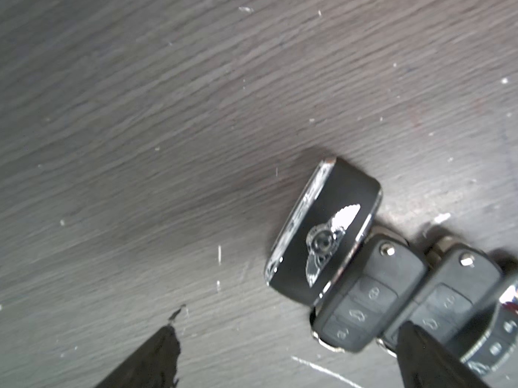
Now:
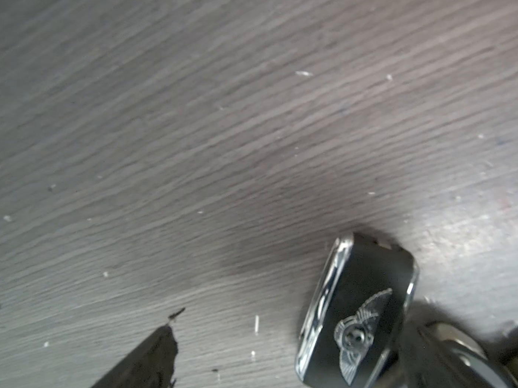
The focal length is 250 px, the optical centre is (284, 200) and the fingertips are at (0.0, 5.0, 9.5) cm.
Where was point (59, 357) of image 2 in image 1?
[16, 319]
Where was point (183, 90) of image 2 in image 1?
[131, 26]
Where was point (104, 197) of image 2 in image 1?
[54, 140]
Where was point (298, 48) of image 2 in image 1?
out of view
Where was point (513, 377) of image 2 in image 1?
[428, 263]
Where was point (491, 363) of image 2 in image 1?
[414, 251]
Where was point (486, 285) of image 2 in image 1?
[408, 194]
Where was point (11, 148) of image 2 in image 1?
out of view
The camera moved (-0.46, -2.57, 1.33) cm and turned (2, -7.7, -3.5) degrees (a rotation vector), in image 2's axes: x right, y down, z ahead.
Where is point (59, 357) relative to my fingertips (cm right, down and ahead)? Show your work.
Match in image 1: (16, 319)
Lens distortion: small
Without the rotation = (16, 319) rotated by (-2, 7.7, 3.5) degrees = (70, 301)
Shift in y = 301 - 357 = -56 px
Pixels from centre = 301 - 200 = 101 px
Depth = (focal length × move down - pixels from centre × move ahead) / shift = (250 × (-2.57) - 101 × 1.33) / (-56) = (-642.5 - 134.33) / (-56) = -776.83 / (-56) = 13.9 cm
Right of the camera ≈ -12.6 cm
Down from the camera ≈ 8.2 cm
Offset = (right, down, depth) - fingertips = (-12.6, 8.2, 13.9) - (0.0, 5.0, 9.5) = (-12.6, 3.2, 4.4) cm
Is that point where the fingertips would close? no
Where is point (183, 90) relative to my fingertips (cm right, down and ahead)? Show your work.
Match in image 1: (131, 26)
Lens distortion: small
Without the rotation = (131, 26) rotated by (-2, 7.7, 3.5) degrees = (186, 42)
Shift in y = 42 - 90 = -48 px
Pixels from centre = 42 - 200 = -158 px
Depth = (focal length × move down - pixels from centre × move ahead) / shift = (250 × (-2.57) - (-158) × 1.33) / (-48) = (-642.5 - (-210.14)) / (-48) = -432.36 / (-48) = 9.0 cm
Right of the camera ≈ -3.7 cm
Down from the camera ≈ -3.7 cm
Offset = (right, down, depth) - fingertips = (-3.7, -3.7, 9.0) - (0.0, 5.0, 9.5) = (-3.7, -8.7, -0.5) cm
Is that point where the fingertips would close? no
